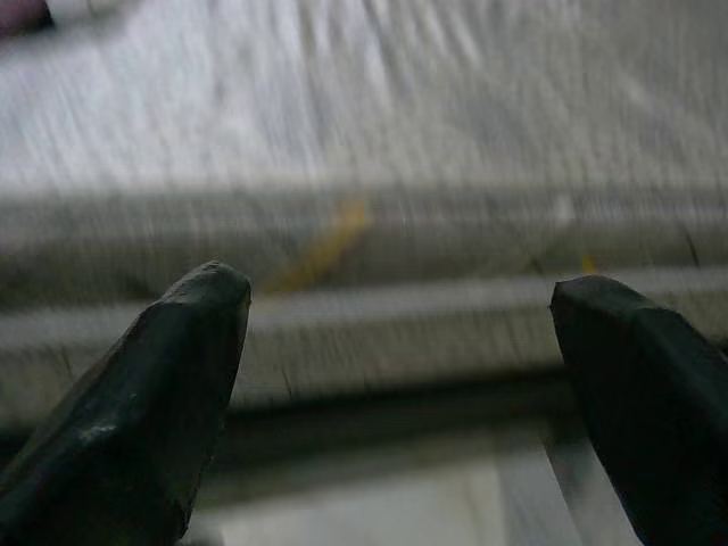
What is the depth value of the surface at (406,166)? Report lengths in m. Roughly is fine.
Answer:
Estimated at 0.30 m.
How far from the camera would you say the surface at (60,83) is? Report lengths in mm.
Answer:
Approximately 294 mm.
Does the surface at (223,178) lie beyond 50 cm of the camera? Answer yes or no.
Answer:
no
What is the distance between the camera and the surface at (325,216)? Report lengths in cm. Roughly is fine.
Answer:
Around 26 cm.
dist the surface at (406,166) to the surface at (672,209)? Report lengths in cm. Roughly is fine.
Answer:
The distance is about 20 cm.
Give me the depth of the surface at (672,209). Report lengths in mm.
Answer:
About 340 mm from the camera.
